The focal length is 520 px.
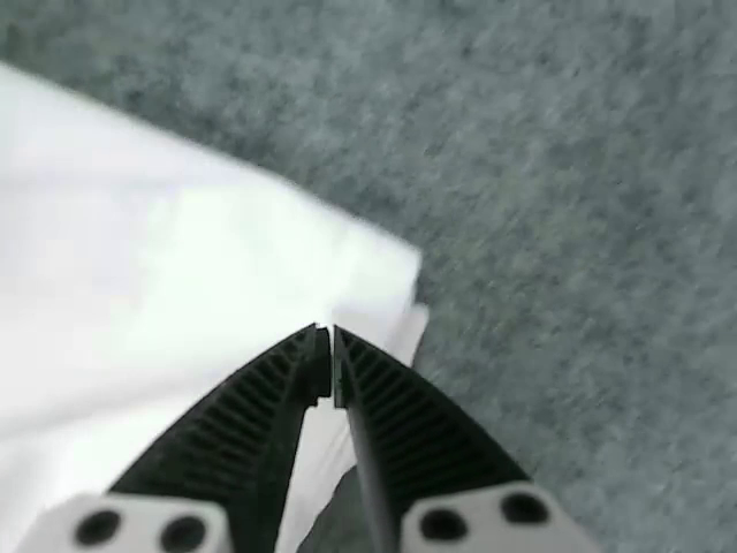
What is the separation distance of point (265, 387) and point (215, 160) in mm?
66

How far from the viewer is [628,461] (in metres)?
0.186

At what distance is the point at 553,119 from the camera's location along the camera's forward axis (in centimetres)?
15.3

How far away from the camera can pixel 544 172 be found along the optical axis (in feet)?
0.513

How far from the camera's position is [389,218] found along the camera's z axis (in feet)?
0.499

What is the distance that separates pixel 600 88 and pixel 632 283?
0.062 m

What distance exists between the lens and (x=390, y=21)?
140 mm

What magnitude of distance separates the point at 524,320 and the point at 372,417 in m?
0.084

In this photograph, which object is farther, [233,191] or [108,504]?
[233,191]

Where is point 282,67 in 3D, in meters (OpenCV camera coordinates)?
(-0.021, -0.054, 0.139)

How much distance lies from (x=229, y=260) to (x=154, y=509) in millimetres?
76

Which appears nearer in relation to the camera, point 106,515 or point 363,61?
point 106,515

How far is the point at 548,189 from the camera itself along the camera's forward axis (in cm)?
15.8

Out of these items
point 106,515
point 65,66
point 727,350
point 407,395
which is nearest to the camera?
point 106,515

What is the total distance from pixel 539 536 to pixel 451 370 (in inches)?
3.71

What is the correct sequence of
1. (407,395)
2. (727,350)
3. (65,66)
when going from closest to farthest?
(407,395), (65,66), (727,350)

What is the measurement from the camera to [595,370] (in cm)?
17.5

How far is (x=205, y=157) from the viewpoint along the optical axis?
5.55 inches

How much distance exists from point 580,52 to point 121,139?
129mm

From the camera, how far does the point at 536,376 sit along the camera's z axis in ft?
0.563

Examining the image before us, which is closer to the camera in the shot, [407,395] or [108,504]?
[108,504]

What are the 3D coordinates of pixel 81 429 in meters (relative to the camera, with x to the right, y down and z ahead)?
(-0.077, 0.044, 0.144)

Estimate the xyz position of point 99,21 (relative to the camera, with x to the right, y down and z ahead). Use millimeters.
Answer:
(-64, -61, 129)
